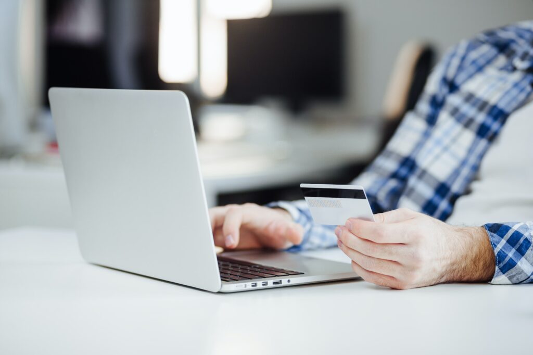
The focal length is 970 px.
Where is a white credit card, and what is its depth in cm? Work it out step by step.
Location: (336, 203)
Edges: (304, 196), (371, 208)
Size in the image = √((371 − 304)² + (208 − 196)²) = 68 px
Actual size ≈ 8.0 cm
Depth = focal length × actual size / size in the image = 970 × 8.0 / 68 = 114.1 cm
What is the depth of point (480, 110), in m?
1.72
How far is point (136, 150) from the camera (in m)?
1.18
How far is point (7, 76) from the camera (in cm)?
296.7
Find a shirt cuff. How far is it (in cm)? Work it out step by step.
Location: (295, 219)
Edges: (283, 201), (304, 244)
Size in the image = √((304 − 283)² + (244 − 201)²) = 48 px
Actual size ≈ 7.4 cm
Depth = focal length × actual size / size in the image = 970 × 7.4 / 48 = 149.5 cm
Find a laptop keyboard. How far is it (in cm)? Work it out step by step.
Location: (249, 270)
Edges: (218, 268), (303, 273)
Size in the image = √((303 − 218)² + (273 − 268)²) = 85 px
Actual size ≈ 10.8 cm
Depth = focal length × actual size / size in the image = 970 × 10.8 / 85 = 123.2 cm
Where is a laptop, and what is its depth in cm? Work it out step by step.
Location: (155, 196)
Edges: (48, 93), (270, 288)
Size in the image = √((270 − 48)² + (288 − 93)²) = 295 px
Actual size ≈ 36.5 cm
Depth = focal length × actual size / size in the image = 970 × 36.5 / 295 = 120.0 cm
